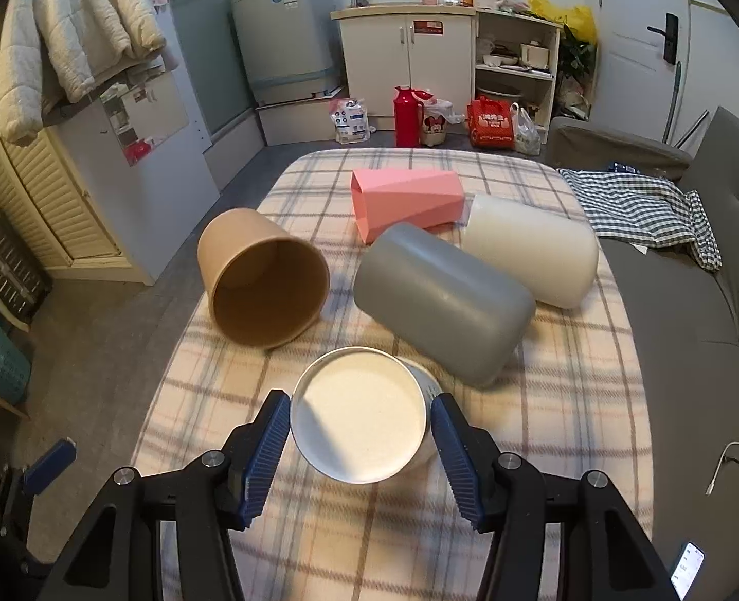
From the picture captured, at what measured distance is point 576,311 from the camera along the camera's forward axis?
0.750 feet

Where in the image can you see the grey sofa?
(722, 300)

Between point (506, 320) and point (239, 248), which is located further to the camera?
point (239, 248)

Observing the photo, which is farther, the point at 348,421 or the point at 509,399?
the point at 509,399

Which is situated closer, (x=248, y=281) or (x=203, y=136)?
(x=248, y=281)

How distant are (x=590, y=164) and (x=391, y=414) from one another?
1.041 metres

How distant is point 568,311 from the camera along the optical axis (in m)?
0.230

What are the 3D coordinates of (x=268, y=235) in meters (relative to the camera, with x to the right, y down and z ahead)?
(-0.062, -0.040, 0.185)

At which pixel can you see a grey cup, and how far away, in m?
[439,300], 0.174 m

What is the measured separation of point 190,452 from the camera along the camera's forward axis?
0.183 m

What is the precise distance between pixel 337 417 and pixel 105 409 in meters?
1.120

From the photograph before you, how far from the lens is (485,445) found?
0.264ft

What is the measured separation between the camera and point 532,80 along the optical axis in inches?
55.38

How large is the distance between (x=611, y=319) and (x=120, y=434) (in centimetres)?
116.0

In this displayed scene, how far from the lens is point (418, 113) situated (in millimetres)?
1352

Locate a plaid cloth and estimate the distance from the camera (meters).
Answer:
[557, 413], 0.180 meters

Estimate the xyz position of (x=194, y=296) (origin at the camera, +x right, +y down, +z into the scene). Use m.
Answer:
(-0.629, -0.020, 1.020)

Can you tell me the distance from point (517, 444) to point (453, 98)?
6.086ft

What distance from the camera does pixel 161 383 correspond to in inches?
8.68

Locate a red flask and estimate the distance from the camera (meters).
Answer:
(406, 110), 1.328 meters

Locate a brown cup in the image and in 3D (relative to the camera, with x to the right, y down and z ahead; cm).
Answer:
(264, 280), at (-9.5, -1.9, 27.5)

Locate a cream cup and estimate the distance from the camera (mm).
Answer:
[532,249], 198 mm

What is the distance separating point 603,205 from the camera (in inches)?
24.24
